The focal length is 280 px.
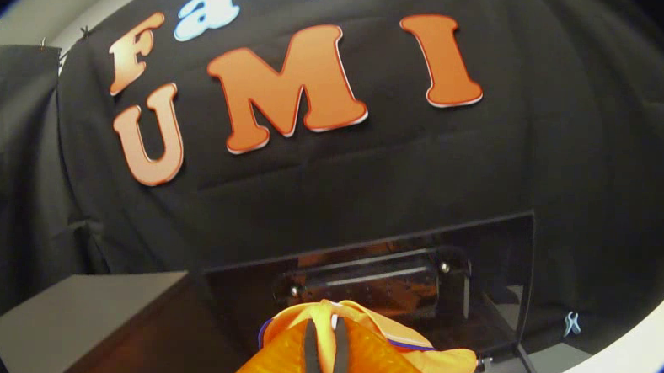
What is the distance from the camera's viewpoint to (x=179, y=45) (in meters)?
0.707

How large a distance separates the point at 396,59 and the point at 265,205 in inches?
22.45

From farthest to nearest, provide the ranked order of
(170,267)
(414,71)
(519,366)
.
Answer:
(170,267)
(414,71)
(519,366)

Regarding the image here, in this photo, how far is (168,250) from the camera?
0.842 meters

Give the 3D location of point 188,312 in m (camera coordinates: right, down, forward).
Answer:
(-0.184, 0.181, 0.283)

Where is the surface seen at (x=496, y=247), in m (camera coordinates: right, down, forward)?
(0.167, 0.066, 0.238)

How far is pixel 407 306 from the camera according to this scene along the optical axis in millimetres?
261

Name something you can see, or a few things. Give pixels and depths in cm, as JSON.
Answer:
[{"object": "orange garment", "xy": [369, 367], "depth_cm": 8.2}, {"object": "hinge bar", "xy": [369, 279], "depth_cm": 26.3}]

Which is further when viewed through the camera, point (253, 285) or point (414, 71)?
point (414, 71)

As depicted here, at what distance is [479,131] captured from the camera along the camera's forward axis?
64.2 centimetres

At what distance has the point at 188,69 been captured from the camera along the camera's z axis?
2.325ft

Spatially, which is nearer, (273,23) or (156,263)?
(273,23)

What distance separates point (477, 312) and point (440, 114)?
0.552 meters

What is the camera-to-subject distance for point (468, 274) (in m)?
0.247

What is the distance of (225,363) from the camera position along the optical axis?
289mm

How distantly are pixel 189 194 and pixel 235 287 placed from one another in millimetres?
596

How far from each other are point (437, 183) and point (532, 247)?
46.1 centimetres

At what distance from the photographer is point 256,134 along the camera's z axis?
70.7cm
